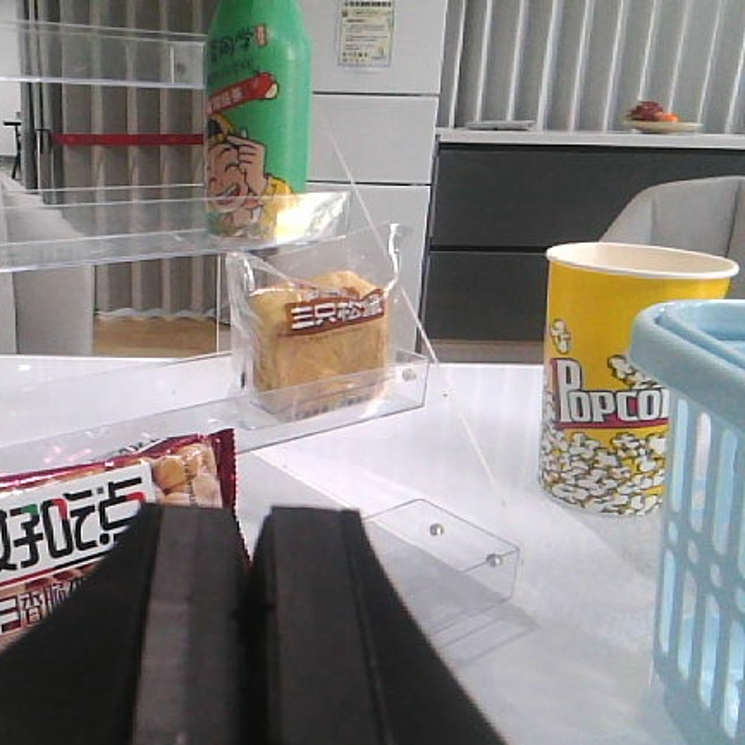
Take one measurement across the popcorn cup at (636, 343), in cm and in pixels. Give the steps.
Real size ≈ 19.5 cm
Endpoints: (624, 513), (643, 245)
Apparent size = √((643 - 624)² + (513 - 245)²) = 269 px
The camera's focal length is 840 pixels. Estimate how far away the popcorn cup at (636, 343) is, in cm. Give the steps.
Depth = focal length · real size / apparent size = 840 · 19.5 / 269 = 60.9 cm
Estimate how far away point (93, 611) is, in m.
0.085
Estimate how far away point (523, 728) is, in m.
0.397
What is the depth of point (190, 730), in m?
0.071
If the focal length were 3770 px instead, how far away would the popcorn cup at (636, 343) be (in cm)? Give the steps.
Depth = focal length · real size / apparent size = 3770 · 19.5 / 269 = 273.3 cm
